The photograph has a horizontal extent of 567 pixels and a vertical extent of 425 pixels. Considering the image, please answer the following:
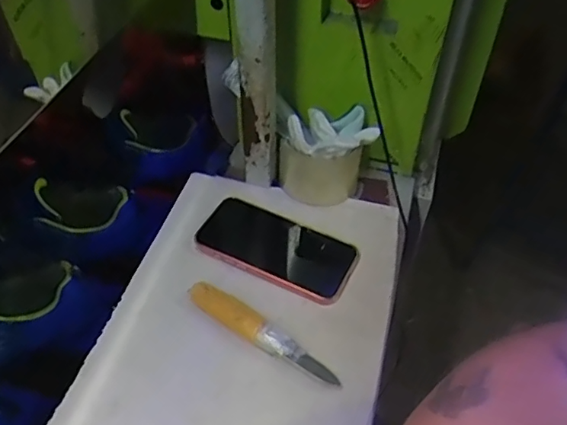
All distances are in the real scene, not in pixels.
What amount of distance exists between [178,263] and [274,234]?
0.328 meters

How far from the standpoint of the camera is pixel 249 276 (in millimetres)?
560

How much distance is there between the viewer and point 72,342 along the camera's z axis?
557 mm

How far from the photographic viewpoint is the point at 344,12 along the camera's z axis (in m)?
0.573

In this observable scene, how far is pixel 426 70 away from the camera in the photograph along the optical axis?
1.990 ft

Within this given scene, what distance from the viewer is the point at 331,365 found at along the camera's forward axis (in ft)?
1.629

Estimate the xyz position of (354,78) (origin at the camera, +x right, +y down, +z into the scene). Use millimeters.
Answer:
(81, -153, 623)

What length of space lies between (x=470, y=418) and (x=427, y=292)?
1707 millimetres

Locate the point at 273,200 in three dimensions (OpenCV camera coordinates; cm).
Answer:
(-1.2, -1.4, 63.3)

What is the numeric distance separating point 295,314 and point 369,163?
0.901 ft

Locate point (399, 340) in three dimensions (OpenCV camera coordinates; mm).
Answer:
(305, 335, 1434)

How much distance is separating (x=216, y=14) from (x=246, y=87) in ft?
0.368

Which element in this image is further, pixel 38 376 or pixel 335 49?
pixel 335 49

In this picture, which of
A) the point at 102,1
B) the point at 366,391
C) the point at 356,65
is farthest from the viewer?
the point at 356,65

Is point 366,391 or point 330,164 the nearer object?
point 366,391

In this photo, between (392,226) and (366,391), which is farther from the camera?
(392,226)

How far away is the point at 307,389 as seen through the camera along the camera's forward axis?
48.0 cm

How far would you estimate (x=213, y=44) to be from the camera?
0.645 meters

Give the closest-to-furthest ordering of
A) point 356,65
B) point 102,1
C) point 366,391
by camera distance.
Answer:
1. point 366,391
2. point 102,1
3. point 356,65

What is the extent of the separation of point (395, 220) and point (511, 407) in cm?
34.7

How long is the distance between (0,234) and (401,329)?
1.079 metres

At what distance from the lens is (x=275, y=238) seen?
0.898 m

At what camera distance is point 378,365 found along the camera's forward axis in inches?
18.90
